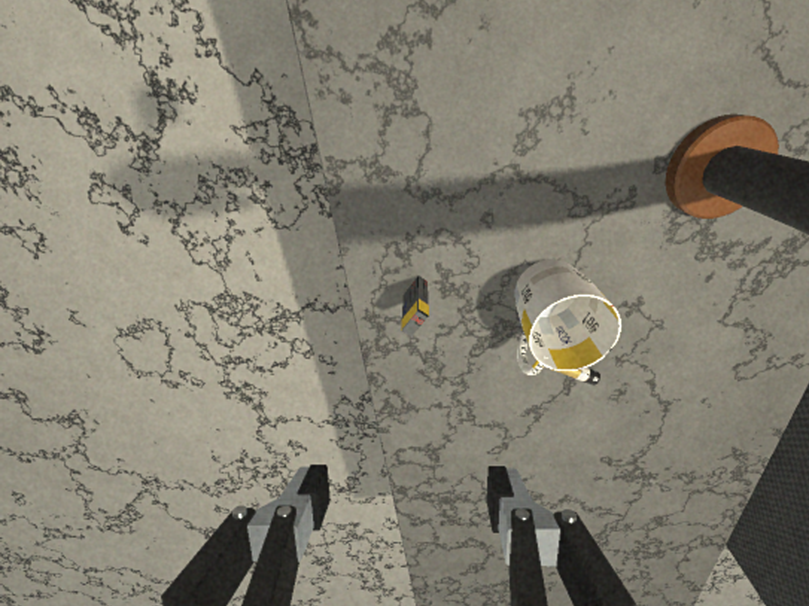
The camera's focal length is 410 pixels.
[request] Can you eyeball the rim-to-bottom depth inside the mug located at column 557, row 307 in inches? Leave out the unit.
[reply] 3.8
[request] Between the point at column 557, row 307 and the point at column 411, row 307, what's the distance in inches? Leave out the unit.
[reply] 7.1
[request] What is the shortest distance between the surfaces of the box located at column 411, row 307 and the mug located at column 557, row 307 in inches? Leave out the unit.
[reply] 3.7
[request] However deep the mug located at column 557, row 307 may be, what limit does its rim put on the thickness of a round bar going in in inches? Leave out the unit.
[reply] 3.2
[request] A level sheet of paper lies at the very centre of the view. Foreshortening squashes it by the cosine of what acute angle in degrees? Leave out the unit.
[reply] 27
